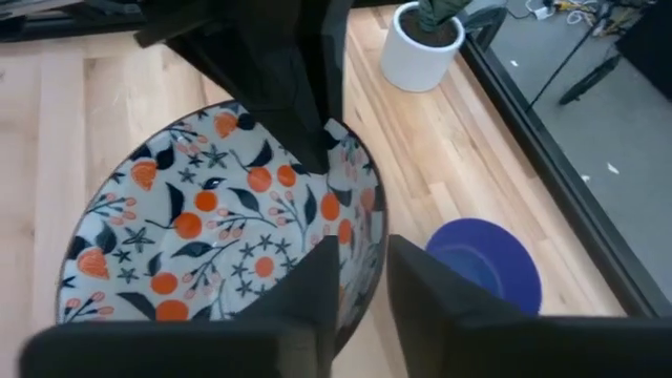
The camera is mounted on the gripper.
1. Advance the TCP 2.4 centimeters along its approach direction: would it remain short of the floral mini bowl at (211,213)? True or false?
true
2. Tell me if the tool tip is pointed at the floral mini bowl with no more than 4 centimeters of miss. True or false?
false
